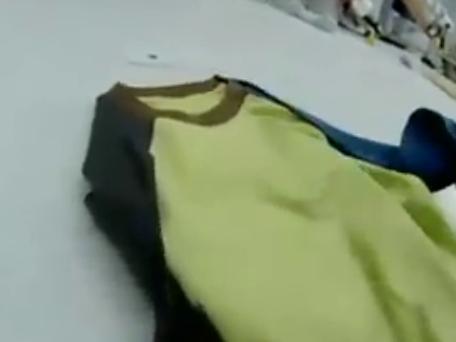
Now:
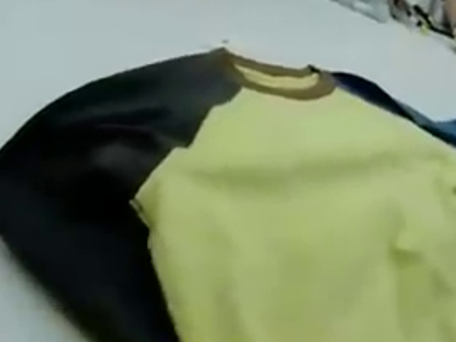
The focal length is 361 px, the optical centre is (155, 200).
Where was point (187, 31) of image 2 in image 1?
[119, 43]
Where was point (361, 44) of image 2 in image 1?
[306, 57]
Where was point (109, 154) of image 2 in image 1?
moved
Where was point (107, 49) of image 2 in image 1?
[30, 65]
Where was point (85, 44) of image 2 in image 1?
[8, 59]
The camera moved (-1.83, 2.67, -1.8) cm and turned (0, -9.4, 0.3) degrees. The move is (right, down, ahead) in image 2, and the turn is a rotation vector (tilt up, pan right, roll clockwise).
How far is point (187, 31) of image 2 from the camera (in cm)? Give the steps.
Match in image 1: (119, 43)
Lens distortion: too large to triangulate
Depth by eye ≈ 42.5 cm
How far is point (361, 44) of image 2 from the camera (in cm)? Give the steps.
Match in image 1: (306, 57)
Lens distortion: too large to triangulate
Depth by eye ≈ 53.3 cm
